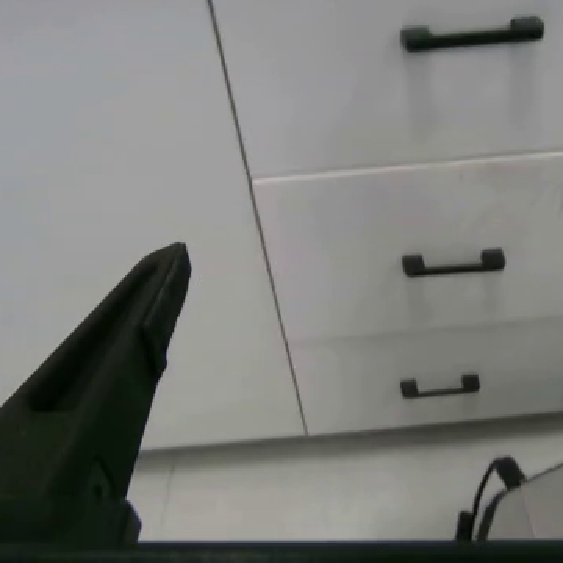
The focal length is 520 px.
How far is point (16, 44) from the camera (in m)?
0.36
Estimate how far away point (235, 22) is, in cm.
35.9
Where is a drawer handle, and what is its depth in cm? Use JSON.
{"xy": [468, 380], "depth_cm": 63.4}
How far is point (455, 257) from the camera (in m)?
0.51
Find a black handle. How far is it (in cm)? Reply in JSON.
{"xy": [524, 30], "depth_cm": 36.6}
